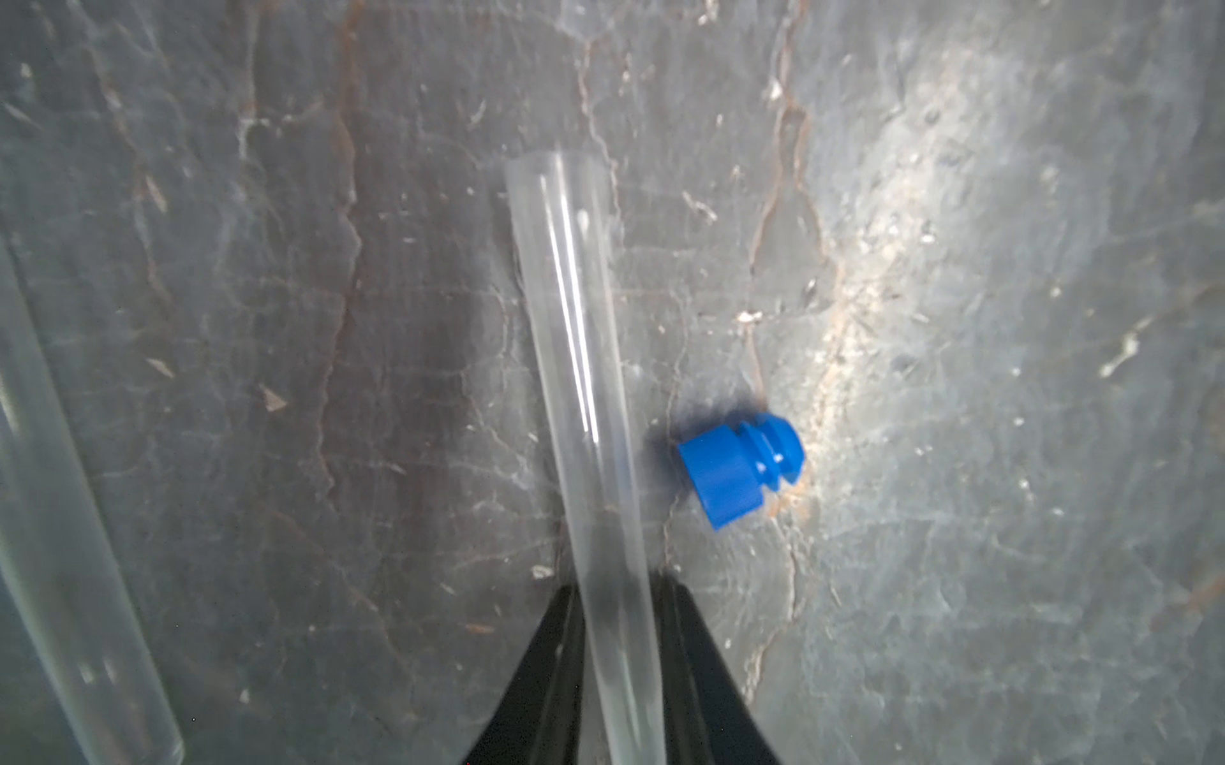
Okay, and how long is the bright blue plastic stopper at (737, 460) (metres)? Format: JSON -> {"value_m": 0.020}
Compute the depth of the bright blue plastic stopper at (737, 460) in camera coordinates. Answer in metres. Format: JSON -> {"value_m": 0.075}
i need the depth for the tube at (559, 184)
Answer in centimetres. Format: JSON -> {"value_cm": 7.8}
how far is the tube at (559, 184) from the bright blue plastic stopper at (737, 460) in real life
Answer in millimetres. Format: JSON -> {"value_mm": 56}
